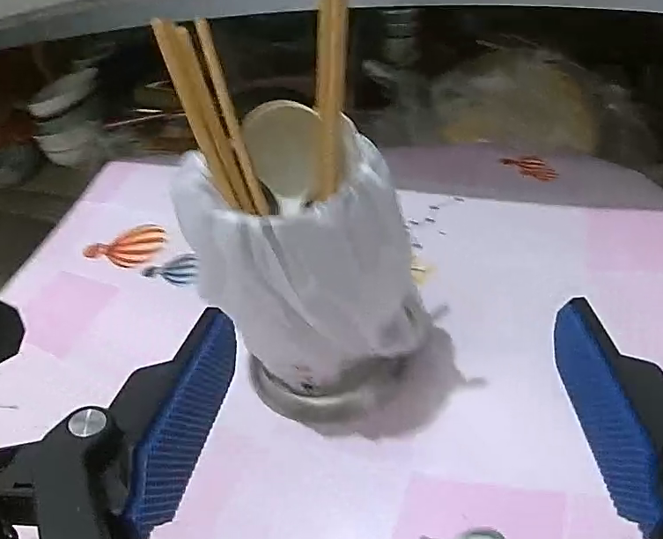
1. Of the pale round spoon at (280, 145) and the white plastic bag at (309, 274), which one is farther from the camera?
the pale round spoon
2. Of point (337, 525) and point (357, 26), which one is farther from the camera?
point (357, 26)
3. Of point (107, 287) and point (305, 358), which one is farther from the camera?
point (107, 287)
